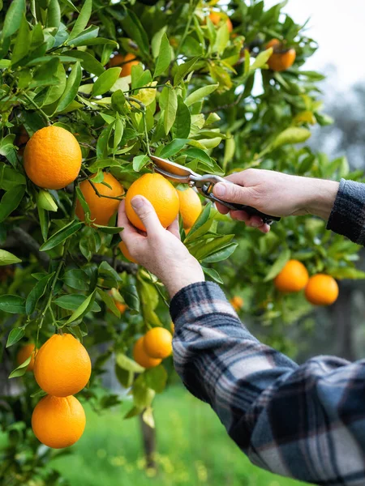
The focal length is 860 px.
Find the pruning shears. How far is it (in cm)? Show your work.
Location: (203, 185)
Edges: (150, 157), (278, 220)
Size in the image = √((278 − 150)² + (220 − 157)²) = 143 px
True size ≈ 21.9 cm
Distance from the camera = focal length × true size / size in the image = 860 × 21.9 / 143 = 131.7 cm
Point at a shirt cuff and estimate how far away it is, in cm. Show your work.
Location: (199, 303)
Edges: (169, 308), (226, 299)
Size in the image = √((226 − 169)² + (308 − 299)²) = 58 px
True size ≈ 7.9 cm
Distance from the camera = focal length × true size / size in the image = 860 × 7.9 / 58 = 117.1 cm
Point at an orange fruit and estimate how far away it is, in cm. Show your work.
Location: (62, 365)
Edges: (60, 396), (64, 334)
Size in the image = √((64 − 60)² + (396 − 334)²) = 62 px
True size ≈ 8.9 cm
Distance from the camera = focal length × true size / size in the image = 860 × 8.9 / 62 = 123.5 cm
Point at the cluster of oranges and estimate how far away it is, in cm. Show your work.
Location: (59, 388)
Edges: (57, 334), (59, 448)
Size in the image = √((59 − 57)² + (448 − 334)²) = 114 px
True size ≈ 16.4 cm
Distance from the camera = focal length × true size / size in the image = 860 × 16.4 / 114 = 123.7 cm
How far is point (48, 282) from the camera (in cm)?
129.4
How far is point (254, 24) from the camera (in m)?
1.84
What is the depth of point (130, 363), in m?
1.75
